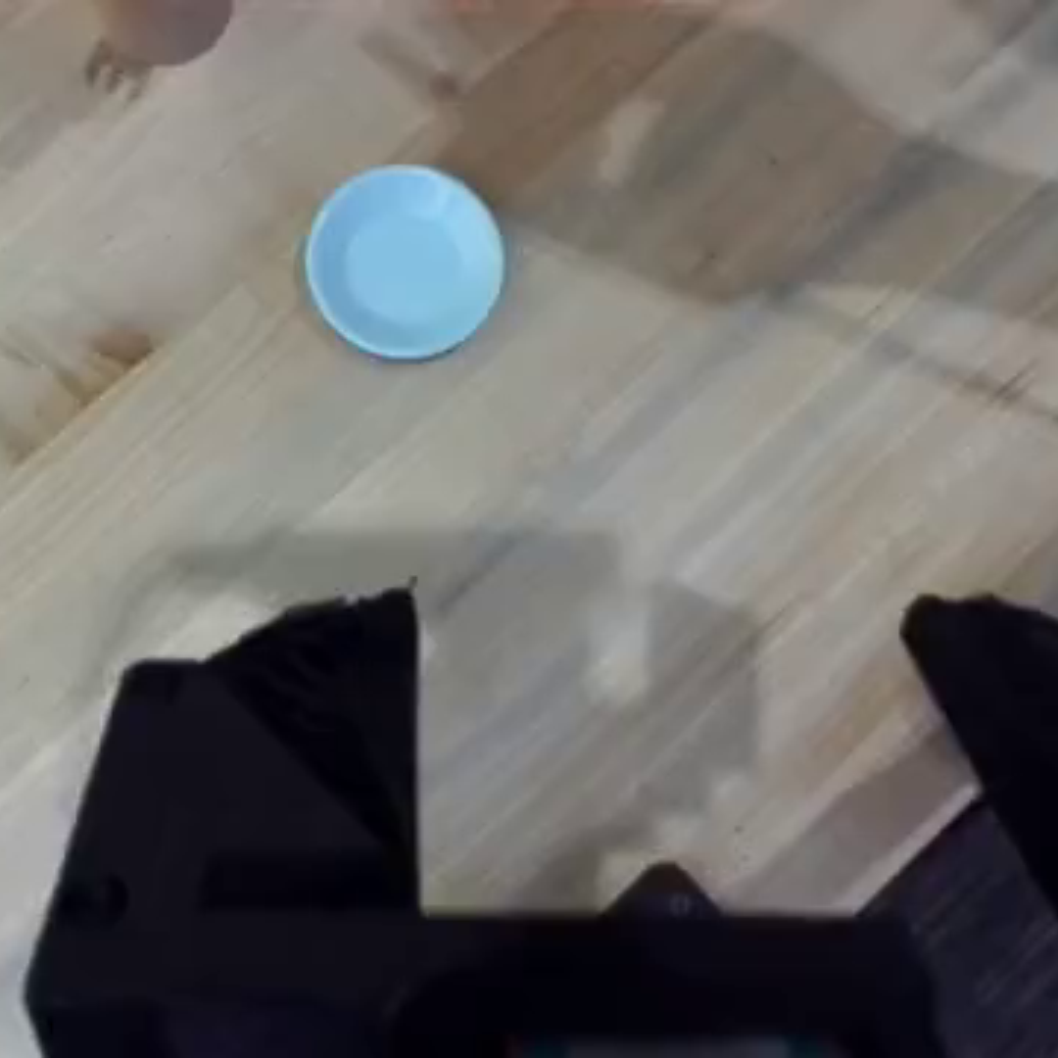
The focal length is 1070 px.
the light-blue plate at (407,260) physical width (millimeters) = 81
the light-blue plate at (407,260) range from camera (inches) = 17
